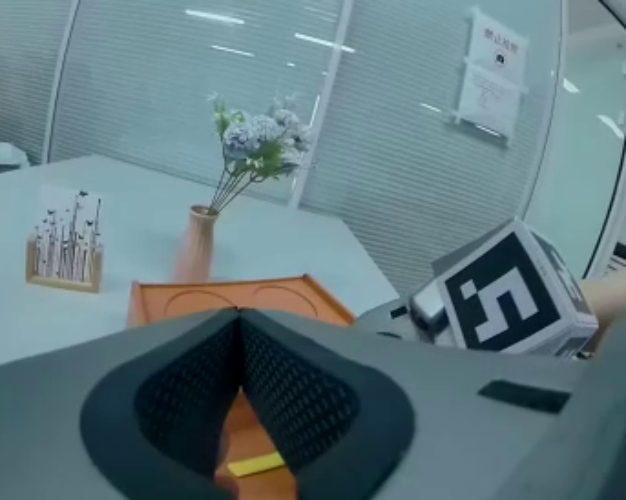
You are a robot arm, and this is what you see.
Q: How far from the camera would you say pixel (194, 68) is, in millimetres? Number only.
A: 787
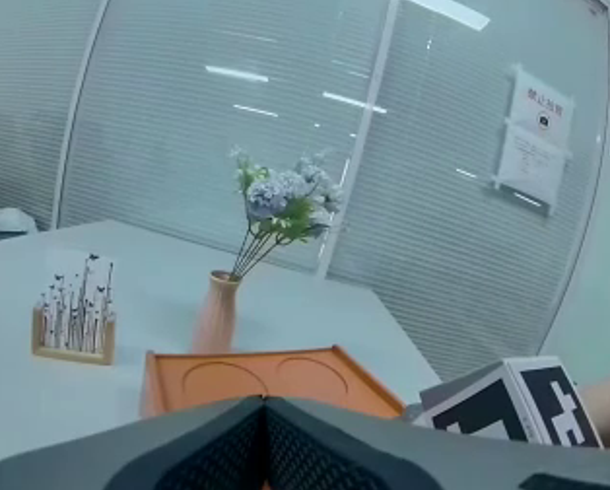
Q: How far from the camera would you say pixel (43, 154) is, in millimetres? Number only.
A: 947
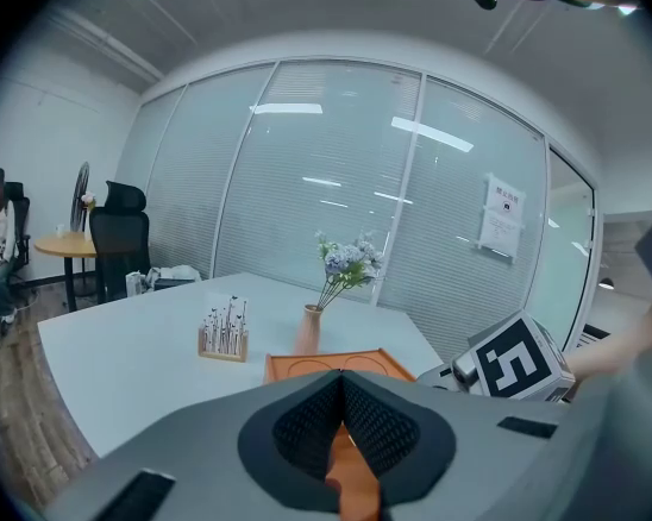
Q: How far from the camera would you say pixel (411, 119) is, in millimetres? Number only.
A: 927
